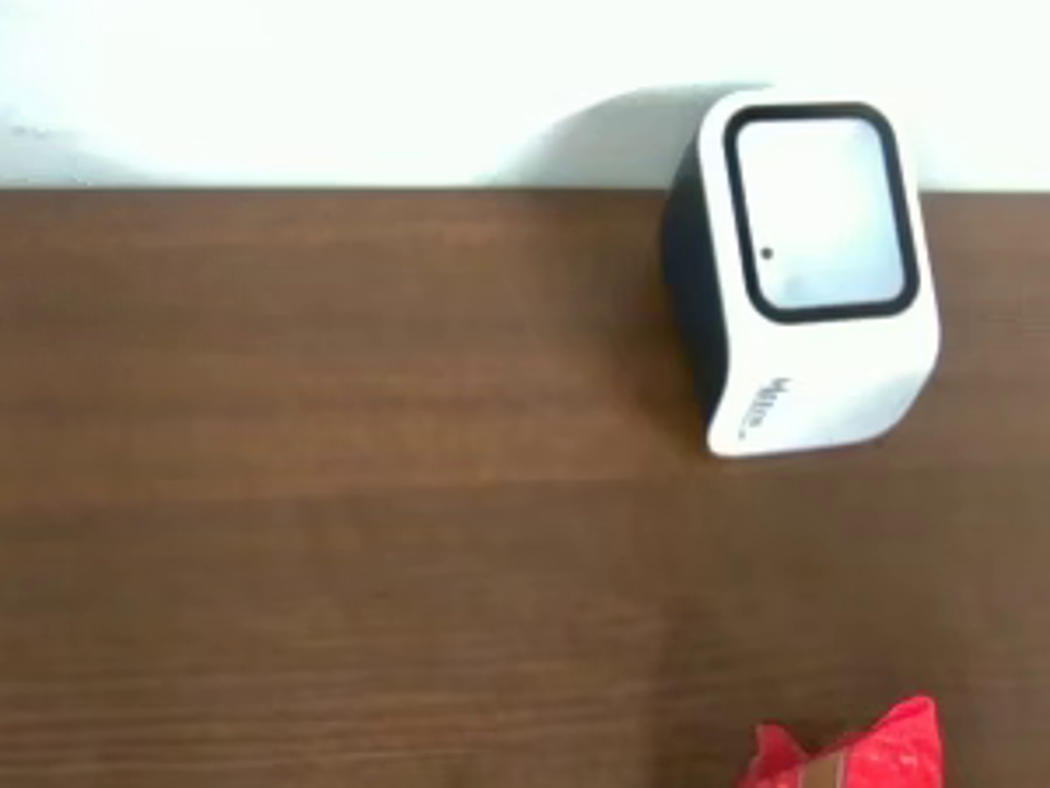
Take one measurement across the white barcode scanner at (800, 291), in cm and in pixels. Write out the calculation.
Actual size ≈ 14.4 cm
Edges: (762, 92), (829, 442)
Apparent size = √((829 - 762)² + (442 - 92)²) = 356 px
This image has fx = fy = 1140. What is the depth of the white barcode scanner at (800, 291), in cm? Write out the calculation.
Depth = focal length × actual size / apparent size = 1140 × 14.4 / 356 = 46.1 cm
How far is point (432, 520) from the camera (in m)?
0.451
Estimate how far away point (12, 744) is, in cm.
39.0
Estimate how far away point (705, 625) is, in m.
0.451
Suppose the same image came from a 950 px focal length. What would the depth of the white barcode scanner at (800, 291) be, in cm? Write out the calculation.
Depth = focal length × actual size / apparent size = 950 × 14.4 / 356 = 38.4 cm
